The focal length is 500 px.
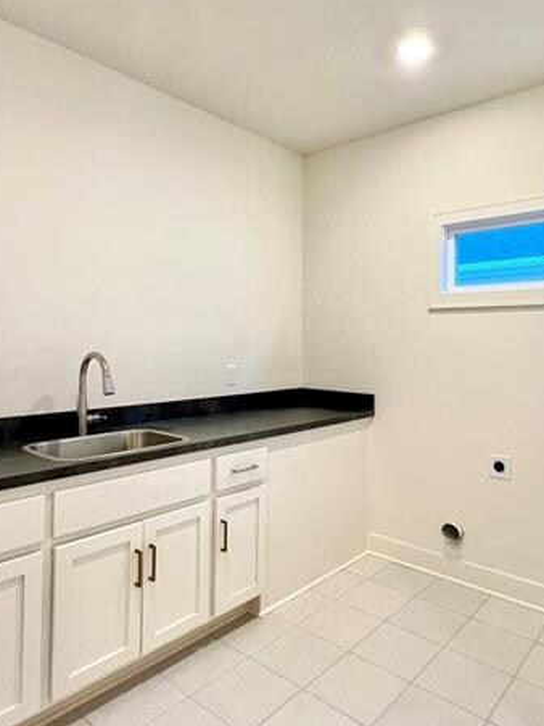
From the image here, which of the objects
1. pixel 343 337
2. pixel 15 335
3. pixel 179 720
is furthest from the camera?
pixel 343 337

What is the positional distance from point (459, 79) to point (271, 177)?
1.29 metres

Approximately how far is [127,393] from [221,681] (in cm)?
128

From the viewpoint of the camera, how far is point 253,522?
2.34 meters

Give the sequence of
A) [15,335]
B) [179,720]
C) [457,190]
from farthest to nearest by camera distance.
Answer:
[457,190] → [15,335] → [179,720]

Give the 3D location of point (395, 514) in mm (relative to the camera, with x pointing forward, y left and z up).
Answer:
(2921, -734, -867)

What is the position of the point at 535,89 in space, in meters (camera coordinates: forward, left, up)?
(2.24, -1.29, 1.34)

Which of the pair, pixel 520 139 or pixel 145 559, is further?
pixel 520 139

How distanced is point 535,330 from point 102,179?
7.12 feet

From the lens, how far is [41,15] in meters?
2.00

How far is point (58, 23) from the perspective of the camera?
2.04 m

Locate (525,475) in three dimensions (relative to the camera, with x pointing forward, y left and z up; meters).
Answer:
(2.38, -1.25, -0.54)

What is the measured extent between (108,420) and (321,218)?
5.96ft

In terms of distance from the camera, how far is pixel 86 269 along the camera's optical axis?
7.68 ft

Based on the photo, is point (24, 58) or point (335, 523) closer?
point (24, 58)

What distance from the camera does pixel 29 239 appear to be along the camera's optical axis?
7.11 ft

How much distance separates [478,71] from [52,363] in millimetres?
2322

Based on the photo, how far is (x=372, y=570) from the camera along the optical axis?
9.28 feet

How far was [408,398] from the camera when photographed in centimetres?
283

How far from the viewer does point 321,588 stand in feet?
8.70

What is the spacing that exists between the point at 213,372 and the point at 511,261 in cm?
172

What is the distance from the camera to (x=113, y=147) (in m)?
2.40
